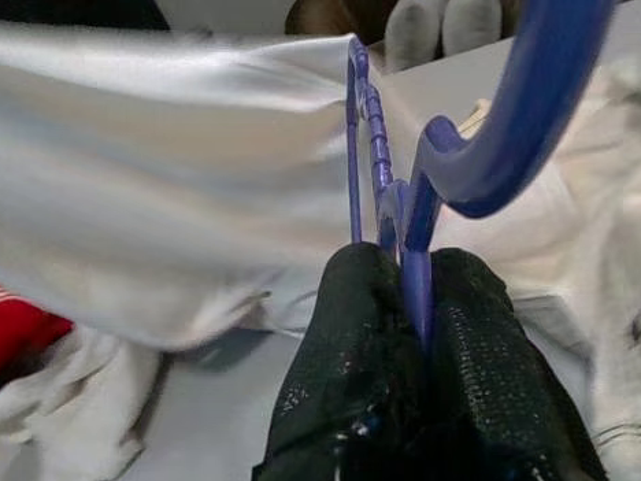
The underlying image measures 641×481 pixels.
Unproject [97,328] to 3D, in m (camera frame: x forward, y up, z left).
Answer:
(0.308, -0.047, 0.118)

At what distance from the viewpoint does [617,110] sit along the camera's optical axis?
0.330 m

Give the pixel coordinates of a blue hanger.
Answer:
(538,67)

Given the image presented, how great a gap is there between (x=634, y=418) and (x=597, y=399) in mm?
16

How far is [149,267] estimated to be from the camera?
30.0cm

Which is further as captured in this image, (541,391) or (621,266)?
(621,266)

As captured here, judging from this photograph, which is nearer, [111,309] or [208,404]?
[111,309]

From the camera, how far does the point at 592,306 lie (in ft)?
0.706

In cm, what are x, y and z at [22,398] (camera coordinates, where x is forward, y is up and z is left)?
(37.8, -10.2, 19.2)

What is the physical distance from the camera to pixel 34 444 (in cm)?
40.4

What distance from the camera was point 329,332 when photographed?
6.8cm

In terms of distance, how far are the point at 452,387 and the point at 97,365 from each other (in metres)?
0.353

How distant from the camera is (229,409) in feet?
1.114

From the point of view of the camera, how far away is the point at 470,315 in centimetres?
7.1

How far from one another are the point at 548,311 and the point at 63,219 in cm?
22.3

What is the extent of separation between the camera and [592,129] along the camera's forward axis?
347 mm

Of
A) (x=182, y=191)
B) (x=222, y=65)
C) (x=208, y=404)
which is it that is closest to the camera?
(x=222, y=65)

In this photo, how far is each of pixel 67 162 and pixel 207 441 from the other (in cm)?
17.7
